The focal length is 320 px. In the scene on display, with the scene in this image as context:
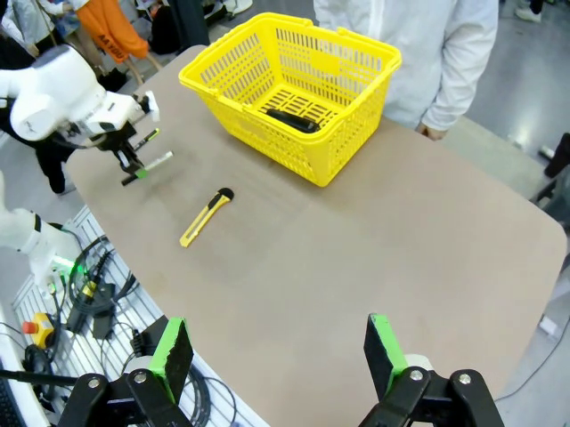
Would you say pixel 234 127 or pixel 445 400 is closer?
pixel 445 400

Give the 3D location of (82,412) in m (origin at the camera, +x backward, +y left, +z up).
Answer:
(-0.069, 0.059, -0.055)

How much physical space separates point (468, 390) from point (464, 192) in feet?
1.799

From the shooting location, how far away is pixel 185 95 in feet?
2.708

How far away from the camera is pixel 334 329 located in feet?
1.584

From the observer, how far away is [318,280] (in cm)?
52.4

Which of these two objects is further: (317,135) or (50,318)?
(50,318)

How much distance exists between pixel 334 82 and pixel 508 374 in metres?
0.637

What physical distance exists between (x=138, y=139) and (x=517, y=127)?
6.880 feet

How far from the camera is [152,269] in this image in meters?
0.599

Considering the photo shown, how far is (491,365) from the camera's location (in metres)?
0.400

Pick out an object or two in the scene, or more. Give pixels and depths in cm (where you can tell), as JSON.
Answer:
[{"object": "basket", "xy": [374, 68]}, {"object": "table", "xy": [374, 267], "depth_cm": 51.4}]

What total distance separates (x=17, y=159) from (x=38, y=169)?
0.684m

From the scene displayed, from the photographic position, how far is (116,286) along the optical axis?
769mm

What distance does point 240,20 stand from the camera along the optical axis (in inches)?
102.86

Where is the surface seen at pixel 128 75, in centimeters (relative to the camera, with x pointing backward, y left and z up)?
(-265.2, 150.6, 140.9)

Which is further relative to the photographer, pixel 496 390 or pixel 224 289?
pixel 224 289

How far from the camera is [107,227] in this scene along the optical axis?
67.5 centimetres
